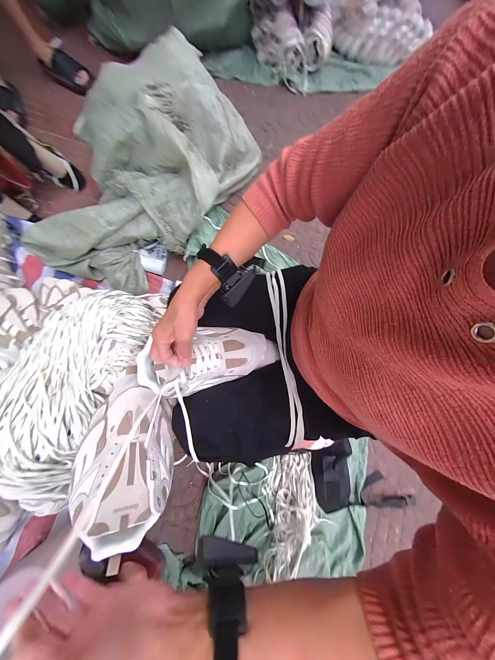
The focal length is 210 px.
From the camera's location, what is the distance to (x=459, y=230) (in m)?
0.142

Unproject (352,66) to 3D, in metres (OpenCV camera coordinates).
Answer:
(0.529, -1.326, 1.061)

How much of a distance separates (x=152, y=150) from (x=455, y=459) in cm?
92.4

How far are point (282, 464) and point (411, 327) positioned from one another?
690 mm

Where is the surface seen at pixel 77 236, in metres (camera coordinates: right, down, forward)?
(-0.541, -0.299, 0.672)

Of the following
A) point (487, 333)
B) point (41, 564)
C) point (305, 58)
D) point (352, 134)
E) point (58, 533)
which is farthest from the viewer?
point (305, 58)

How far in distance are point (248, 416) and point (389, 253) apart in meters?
0.338

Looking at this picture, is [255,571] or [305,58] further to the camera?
[305,58]

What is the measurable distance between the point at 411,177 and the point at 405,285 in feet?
0.274

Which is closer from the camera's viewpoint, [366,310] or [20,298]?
[366,310]

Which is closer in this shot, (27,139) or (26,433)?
(26,433)

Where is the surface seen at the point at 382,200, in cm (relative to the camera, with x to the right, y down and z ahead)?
(12.1, -11.6, 19.0)

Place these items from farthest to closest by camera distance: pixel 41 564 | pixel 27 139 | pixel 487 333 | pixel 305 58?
1. pixel 305 58
2. pixel 27 139
3. pixel 41 564
4. pixel 487 333

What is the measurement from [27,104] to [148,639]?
1.649 m

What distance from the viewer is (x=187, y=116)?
71.4cm

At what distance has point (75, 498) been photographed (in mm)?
316

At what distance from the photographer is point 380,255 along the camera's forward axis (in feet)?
0.624

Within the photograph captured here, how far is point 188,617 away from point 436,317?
0.336 meters

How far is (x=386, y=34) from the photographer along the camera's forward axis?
983 millimetres

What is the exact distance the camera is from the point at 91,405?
49.2 cm

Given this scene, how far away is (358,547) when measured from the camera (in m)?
0.645

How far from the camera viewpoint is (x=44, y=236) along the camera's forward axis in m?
0.653

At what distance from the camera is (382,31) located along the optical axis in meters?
0.982
